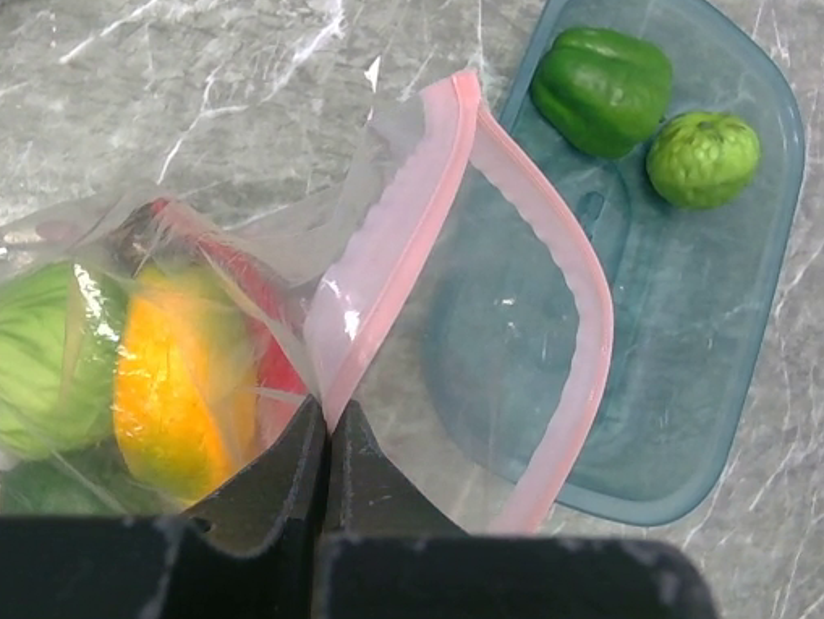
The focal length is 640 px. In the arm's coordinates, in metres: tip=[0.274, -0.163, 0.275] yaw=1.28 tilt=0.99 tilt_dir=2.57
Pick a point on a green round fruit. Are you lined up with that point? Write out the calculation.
Green round fruit: pixel (705, 157)
Going straight down, the gripper lands at: (228, 390)
Error right in the picture: about 0.354 m
Error up in the picture: about 0.167 m
Picture right, in the arm's axes = (cos(yaw), sin(yaw)) = (cos(1.28), sin(1.28)) = (0.287, 0.958)
Picture up, in the arm's axes = (-sin(yaw), cos(yaw)) = (-0.958, 0.287)
Move = error right * picture right + error up * picture up = 0.354 * (0.287, 0.958) + 0.167 * (-0.958, 0.287) = (-0.058, 0.387) m
New position = tip + move = (0.274, -0.163) + (-0.058, 0.387) = (0.216, 0.224) m
Distance to move = sqrt((-0.058)^2 + 0.387^2) = 0.391 m
Lined up (within 0.02 m)? 0.391 >= 0.02, so no
